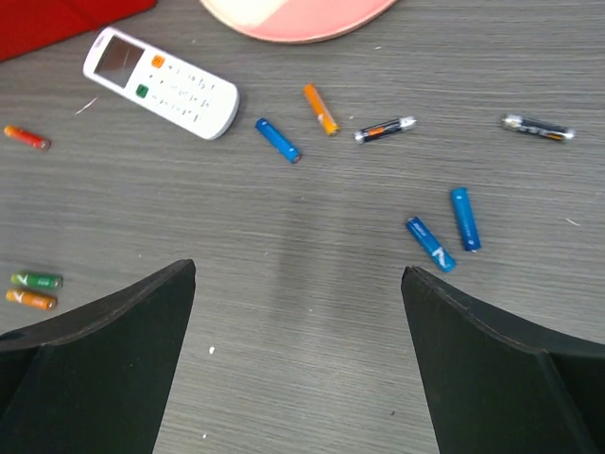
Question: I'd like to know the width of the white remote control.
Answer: ~1.8 inches

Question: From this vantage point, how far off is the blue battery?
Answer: ~10.9 inches

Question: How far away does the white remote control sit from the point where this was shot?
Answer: ~11.3 inches

